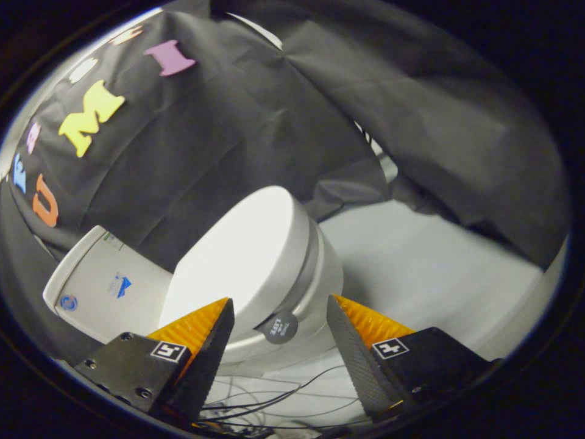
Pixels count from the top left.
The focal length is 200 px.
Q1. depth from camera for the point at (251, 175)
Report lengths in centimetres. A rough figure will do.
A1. Approximately 94 cm.

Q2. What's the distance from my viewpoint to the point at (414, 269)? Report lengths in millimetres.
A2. Approximately 501 mm.

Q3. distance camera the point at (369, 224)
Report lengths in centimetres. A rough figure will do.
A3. I'd say 81 cm.

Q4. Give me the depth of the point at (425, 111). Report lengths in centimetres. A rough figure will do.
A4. It's roughly 29 cm from the lens.

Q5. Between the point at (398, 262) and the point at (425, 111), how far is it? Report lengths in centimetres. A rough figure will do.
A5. Around 52 cm, point to point.

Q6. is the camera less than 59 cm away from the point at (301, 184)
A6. no

